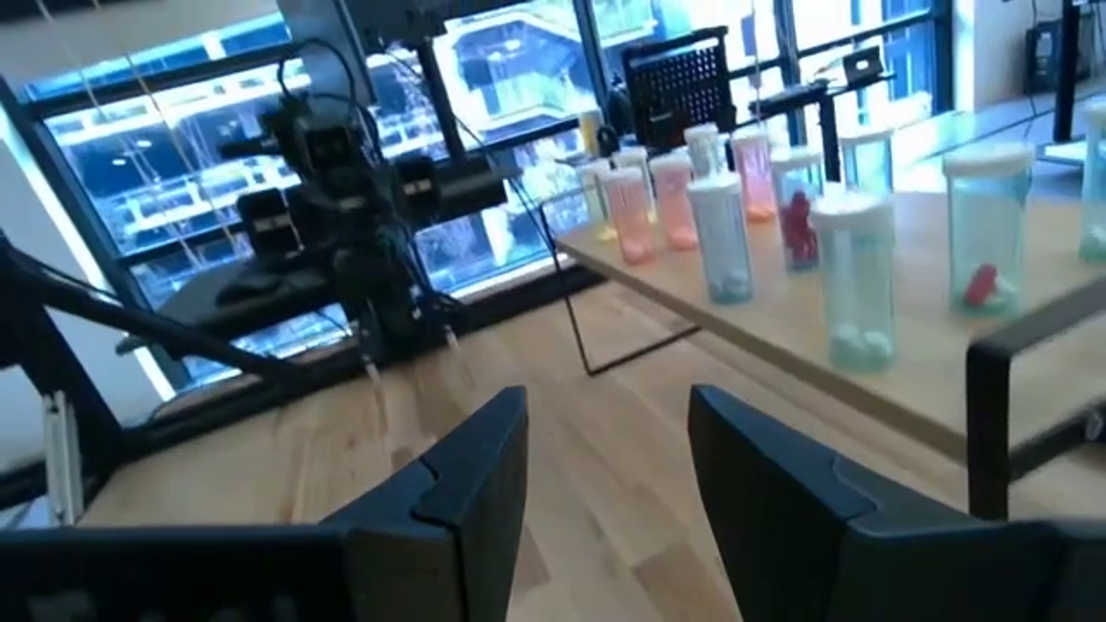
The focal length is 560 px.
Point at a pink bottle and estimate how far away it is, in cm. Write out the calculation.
Pixel: (669, 166)
Edge pixels: (670, 154), (677, 249)
Size in pixels = √((677 - 670)² + (249 - 154)²) = 95 px
Real size ≈ 6.3 cm
Distance from the camera = focal length × real size / size in pixels = 560 × 6.3 / 95 = 37.1 cm
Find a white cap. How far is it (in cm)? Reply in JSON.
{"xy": [999, 158], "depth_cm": 19.6}
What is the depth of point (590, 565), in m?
0.34
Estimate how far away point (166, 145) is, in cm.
325.8
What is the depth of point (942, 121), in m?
4.49
